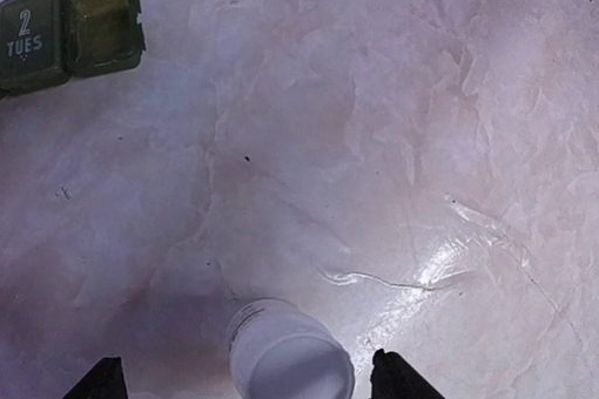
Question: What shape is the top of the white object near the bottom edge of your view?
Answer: Its top is round.

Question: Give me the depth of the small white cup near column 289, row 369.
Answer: 3.7 in

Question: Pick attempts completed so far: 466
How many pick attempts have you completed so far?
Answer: 466 pick attempts

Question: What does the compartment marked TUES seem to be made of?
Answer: It seems to be made of plastic.

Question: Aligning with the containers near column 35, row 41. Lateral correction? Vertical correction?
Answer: left 3.1 in / up 2.8 in

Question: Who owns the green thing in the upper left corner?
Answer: I can't tell from the photo.

